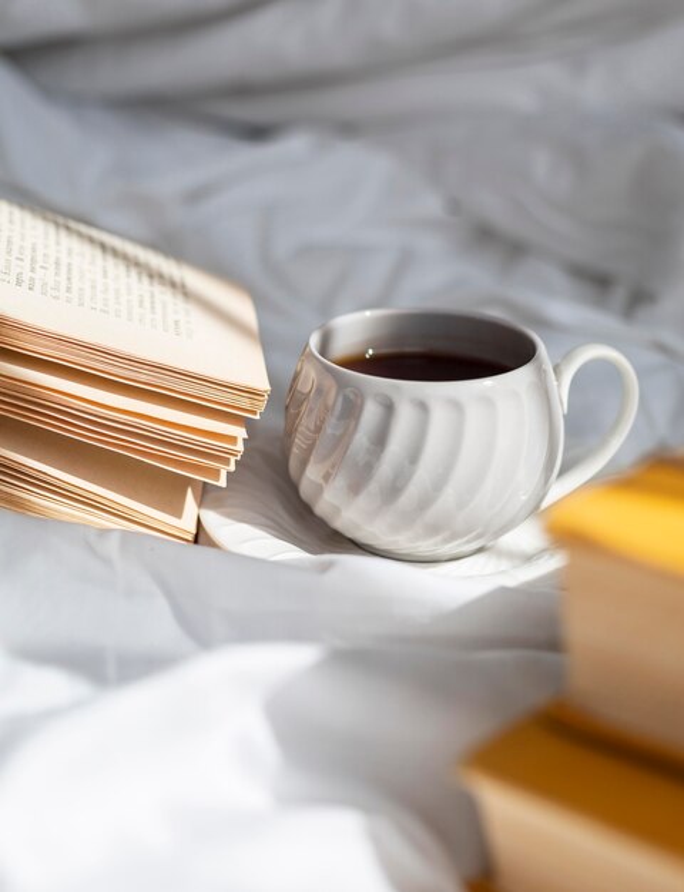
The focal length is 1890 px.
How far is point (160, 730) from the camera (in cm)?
52.5
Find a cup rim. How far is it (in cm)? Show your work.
Location: (423, 312)
Opposite edges: (307, 344), (543, 346)
Apparent size = sqrt((543 - 307)^2 + (346 - 344)^2) = 236 px
True size ≈ 8.1 cm
Distance from the camera = focal length * true size / apparent size = 1890 * 8.1 / 236 = 64.9 cm
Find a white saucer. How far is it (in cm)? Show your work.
Location: (308, 537)
Opposite edges: (203, 503), (559, 566)
Apparent size = sqrt((559 - 203)^2 + (566 - 503)^2) = 362 px
True size ≈ 12.3 cm
Distance from the camera = focal length * true size / apparent size = 1890 * 12.3 / 362 = 64.2 cm
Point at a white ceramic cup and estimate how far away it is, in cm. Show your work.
Location: (436, 432)
Opposite edges: (285, 443), (633, 418)
Apparent size = sqrt((633 - 285)^2 + (443 - 418)^2) = 349 px
True size ≈ 11.3 cm
Distance from the camera = focal length * true size / apparent size = 1890 * 11.3 / 349 = 61.2 cm
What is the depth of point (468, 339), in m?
0.66
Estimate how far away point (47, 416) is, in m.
0.63
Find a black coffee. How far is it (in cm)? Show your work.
Location: (422, 365)
Opposite edges: (335, 361), (510, 369)
Apparent size = sqrt((510 - 335)^2 + (369 - 361)^2) = 175 px
True size ≈ 6.0 cm
Distance from the camera = focal length * true size / apparent size = 1890 * 6.0 / 175 = 64.8 cm
